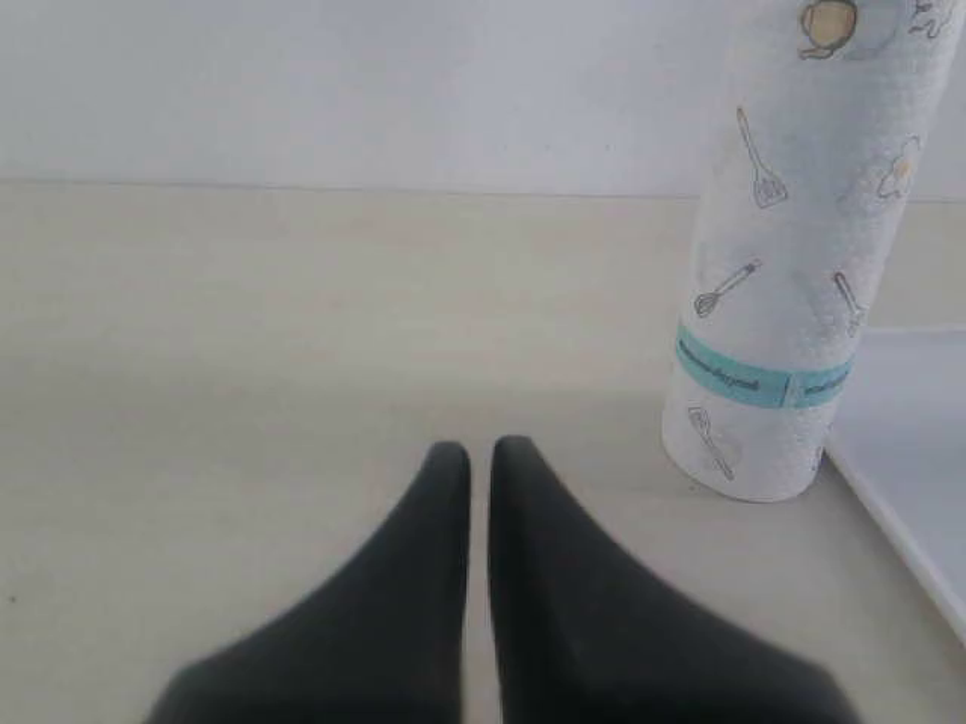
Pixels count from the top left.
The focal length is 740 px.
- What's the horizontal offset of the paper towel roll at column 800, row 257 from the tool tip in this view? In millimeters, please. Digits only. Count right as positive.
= 125
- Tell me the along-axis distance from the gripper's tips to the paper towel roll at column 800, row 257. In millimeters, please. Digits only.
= 185
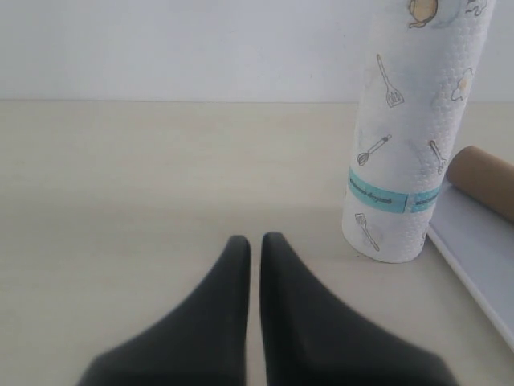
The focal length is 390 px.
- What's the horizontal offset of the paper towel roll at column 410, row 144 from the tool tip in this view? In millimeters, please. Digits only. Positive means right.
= 116
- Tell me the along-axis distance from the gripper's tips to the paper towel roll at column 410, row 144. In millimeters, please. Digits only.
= 190
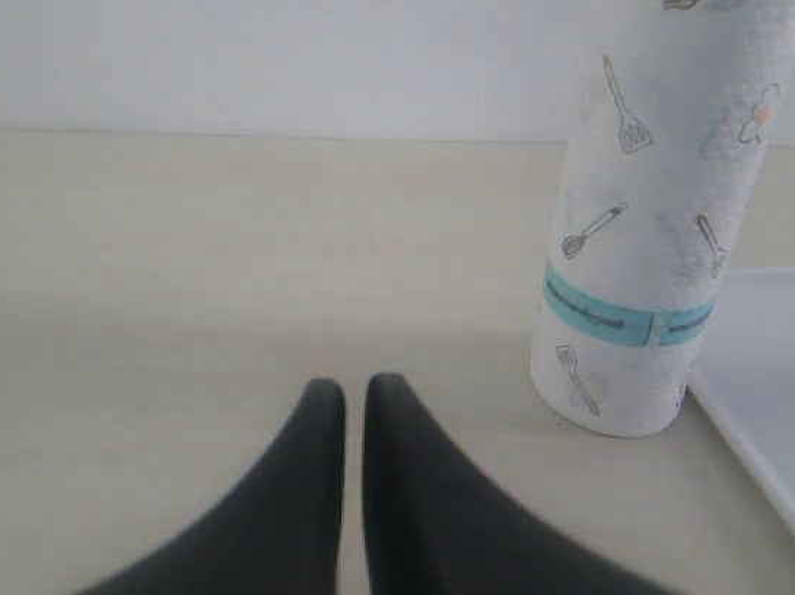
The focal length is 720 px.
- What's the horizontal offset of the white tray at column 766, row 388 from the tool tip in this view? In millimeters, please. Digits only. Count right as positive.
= 218
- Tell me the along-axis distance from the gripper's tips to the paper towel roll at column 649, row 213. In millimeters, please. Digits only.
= 188
